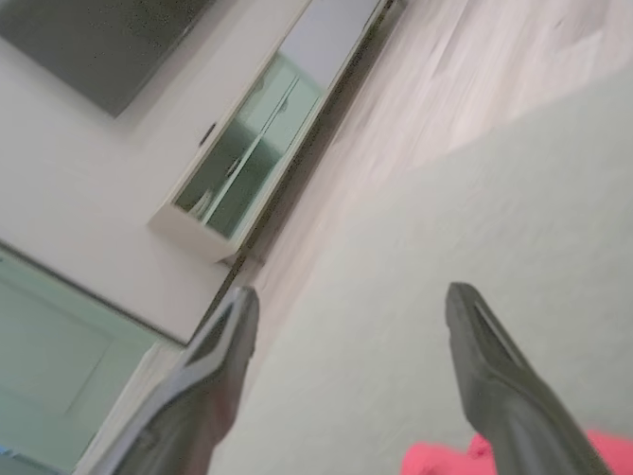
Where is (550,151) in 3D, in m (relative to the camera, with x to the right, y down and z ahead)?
(0.173, -0.064, 0.337)

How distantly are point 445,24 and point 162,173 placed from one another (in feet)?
4.930

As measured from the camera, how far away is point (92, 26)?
7.404ft

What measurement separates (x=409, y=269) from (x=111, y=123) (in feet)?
7.362

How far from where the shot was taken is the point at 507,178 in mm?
362

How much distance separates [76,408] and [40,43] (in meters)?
1.856

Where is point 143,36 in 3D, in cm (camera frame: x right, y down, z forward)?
(-83.8, -97.5, 235.9)

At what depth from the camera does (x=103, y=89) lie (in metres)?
2.233

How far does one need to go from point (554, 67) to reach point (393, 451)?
1.153m

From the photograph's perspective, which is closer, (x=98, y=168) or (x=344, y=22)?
(x=98, y=168)

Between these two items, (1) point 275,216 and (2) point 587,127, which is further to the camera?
(1) point 275,216

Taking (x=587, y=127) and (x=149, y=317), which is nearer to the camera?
(x=587, y=127)

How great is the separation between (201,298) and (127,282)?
348mm

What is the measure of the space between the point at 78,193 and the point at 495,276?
7.378ft

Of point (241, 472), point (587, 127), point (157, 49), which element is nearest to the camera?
point (587, 127)

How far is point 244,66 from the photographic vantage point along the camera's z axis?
268.6 centimetres

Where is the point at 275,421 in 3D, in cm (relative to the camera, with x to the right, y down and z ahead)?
(-4.0, 18.0, 45.0)

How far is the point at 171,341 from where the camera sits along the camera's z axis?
2.279m

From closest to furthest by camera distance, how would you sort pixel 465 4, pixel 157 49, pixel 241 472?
pixel 241 472 < pixel 465 4 < pixel 157 49

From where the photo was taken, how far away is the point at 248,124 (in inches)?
89.40

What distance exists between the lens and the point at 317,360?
44.5 cm

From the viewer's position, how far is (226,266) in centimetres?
243.3

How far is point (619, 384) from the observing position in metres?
0.190
